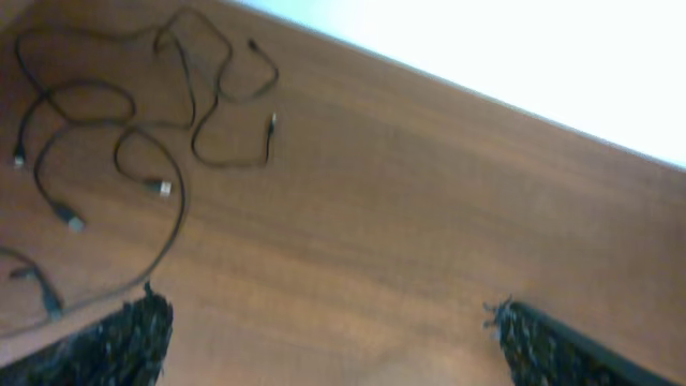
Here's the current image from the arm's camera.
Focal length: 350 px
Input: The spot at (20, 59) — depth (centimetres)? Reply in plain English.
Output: From where the picture was taken, the spot at (20, 59) is about 50.2cm away.
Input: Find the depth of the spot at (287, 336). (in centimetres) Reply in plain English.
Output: Looking through the camera, the spot at (287, 336) is about 43.3cm away.
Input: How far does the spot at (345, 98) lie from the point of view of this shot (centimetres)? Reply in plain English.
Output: The camera is separated from the spot at (345, 98) by 60.8cm.
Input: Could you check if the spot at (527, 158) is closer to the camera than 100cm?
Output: yes
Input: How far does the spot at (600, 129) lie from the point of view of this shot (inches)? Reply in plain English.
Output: From the viewpoint of this photo, the spot at (600, 129) is 27.1in away.
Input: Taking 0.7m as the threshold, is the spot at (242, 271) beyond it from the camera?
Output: no
